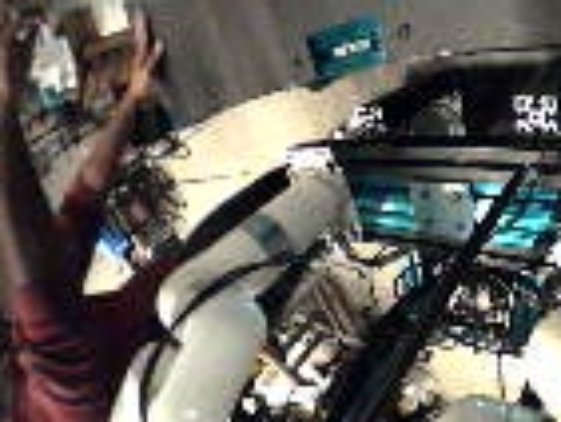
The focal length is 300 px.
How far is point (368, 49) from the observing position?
10.63 inches

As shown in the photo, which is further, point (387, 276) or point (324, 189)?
point (387, 276)

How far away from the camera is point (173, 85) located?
0.621 meters

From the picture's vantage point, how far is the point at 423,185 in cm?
36.2

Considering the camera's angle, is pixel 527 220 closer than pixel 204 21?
Yes

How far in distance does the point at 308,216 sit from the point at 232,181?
2.208 meters

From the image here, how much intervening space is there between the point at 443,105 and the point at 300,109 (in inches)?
39.63

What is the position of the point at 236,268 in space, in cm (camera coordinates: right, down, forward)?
(-5.3, 6.5, 36.5)

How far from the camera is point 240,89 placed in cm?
44.1

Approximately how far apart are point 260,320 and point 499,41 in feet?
1.156

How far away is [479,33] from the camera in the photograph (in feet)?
0.553

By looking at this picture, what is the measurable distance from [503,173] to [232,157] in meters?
2.256

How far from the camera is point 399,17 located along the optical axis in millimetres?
213

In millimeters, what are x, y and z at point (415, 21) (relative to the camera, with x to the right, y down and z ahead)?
(92, -154, 203)

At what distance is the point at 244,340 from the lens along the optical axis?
1.069ft

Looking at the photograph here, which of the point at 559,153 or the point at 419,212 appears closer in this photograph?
the point at 559,153

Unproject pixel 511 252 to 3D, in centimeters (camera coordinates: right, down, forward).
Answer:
(28.9, 5.1, 30.5)

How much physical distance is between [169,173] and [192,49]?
3716 mm

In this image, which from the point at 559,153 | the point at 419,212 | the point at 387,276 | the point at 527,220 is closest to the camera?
the point at 559,153

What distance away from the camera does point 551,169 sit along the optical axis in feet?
0.740

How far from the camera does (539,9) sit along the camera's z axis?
12.6 cm

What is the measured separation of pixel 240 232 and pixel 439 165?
0.935ft

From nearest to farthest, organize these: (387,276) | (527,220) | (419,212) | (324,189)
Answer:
(527,220), (419,212), (324,189), (387,276)
